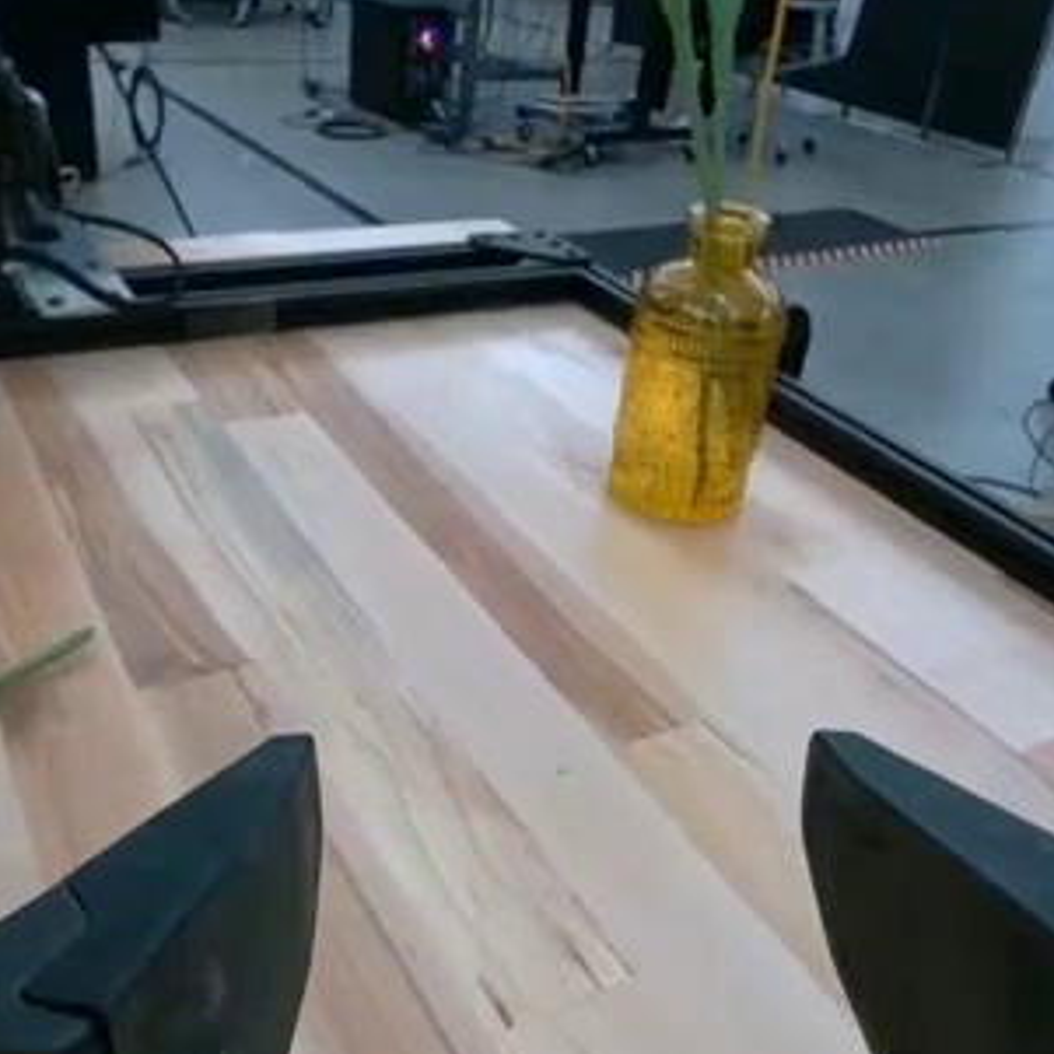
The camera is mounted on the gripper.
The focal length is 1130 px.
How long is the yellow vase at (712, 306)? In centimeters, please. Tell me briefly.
Estimated 13.5 cm.
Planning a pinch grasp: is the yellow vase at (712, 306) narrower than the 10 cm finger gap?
yes
